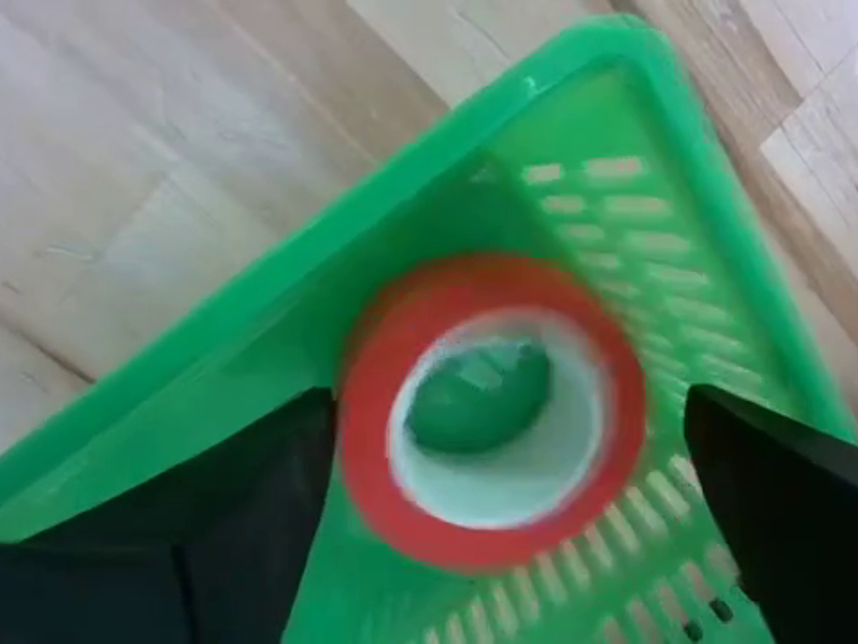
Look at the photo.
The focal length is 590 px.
Operator: Report the distance the red tape roll located at (492, 412) lies ahead of the fingertips along the gripper's heading.
(A) 1.0 in (B) 1.5 in
Robot: (A)
Operator: Q: lateral offset of the red tape roll located at (492, 412) from the end effector's fingertips. Use inches.
Robot: left by 0.2 in
